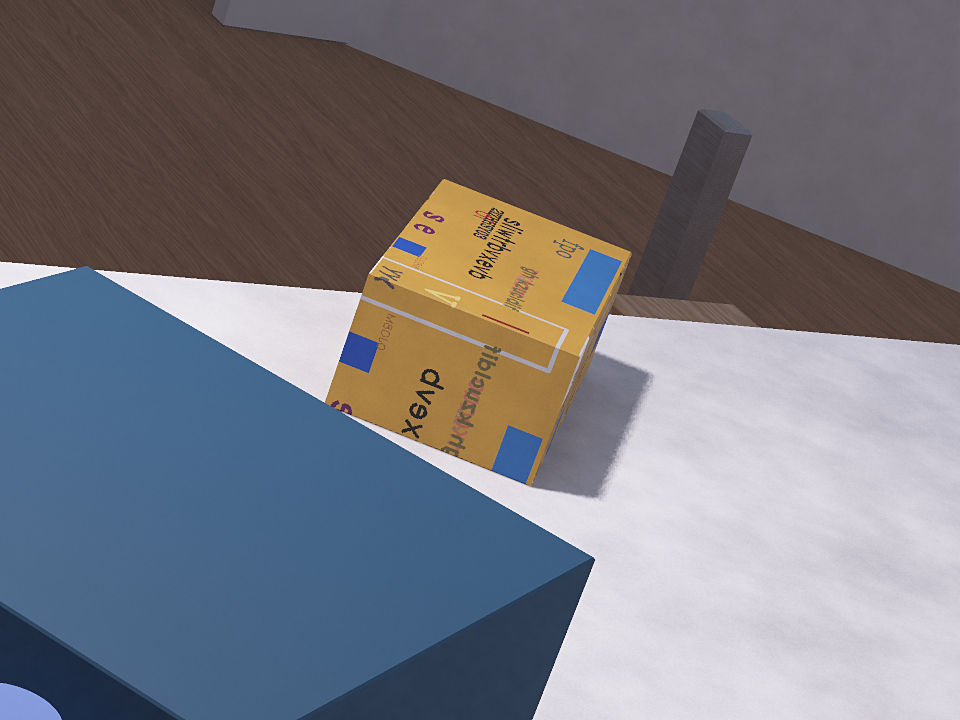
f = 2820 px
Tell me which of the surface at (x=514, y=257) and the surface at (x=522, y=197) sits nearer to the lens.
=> The surface at (x=514, y=257), it seems.
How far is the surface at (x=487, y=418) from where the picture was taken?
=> It's roughly 47.0 inches from the lens.
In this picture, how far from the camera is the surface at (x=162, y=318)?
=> It's roughly 38.6 inches from the lens.
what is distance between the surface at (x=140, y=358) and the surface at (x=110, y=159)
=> Looks like 104.6 inches.
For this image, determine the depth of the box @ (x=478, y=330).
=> 46.5 inches from the camera.
